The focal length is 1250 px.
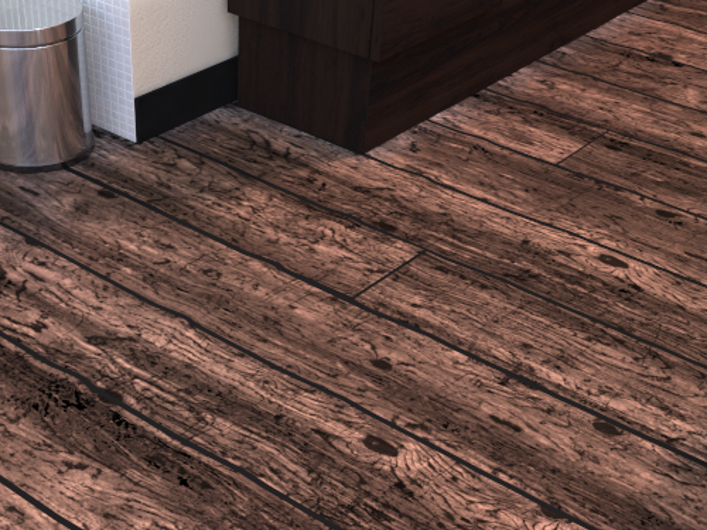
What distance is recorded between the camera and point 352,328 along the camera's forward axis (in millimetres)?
1906

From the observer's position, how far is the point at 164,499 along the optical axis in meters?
1.57

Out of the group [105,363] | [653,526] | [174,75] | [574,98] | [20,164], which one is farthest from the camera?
[574,98]

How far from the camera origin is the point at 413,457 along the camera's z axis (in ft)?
5.47

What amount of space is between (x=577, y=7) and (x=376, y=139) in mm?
742

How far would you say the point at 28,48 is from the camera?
2.12m

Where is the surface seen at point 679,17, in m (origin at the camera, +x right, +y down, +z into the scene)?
(0.79, -0.60, 3.10)

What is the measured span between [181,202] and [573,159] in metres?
0.76

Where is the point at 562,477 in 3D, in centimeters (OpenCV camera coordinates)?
(27, 28, 165)

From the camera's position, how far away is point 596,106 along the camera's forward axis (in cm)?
264

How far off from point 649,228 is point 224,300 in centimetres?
77

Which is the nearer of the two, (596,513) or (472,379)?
(596,513)

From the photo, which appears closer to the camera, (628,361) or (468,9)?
(628,361)

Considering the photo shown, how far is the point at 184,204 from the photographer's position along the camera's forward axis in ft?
7.21

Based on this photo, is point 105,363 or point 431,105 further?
point 431,105

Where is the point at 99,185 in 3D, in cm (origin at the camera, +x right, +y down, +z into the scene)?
(-46, -14, 223)

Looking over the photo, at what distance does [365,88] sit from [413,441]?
0.84m

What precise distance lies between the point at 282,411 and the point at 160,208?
59 cm

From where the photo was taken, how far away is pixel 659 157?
245 cm

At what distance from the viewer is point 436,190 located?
2292mm

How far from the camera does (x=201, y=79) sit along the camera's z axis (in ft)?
8.05

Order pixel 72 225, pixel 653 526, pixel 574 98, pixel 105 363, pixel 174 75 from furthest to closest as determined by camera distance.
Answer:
pixel 574 98, pixel 174 75, pixel 72 225, pixel 105 363, pixel 653 526

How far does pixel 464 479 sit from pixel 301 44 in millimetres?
1036
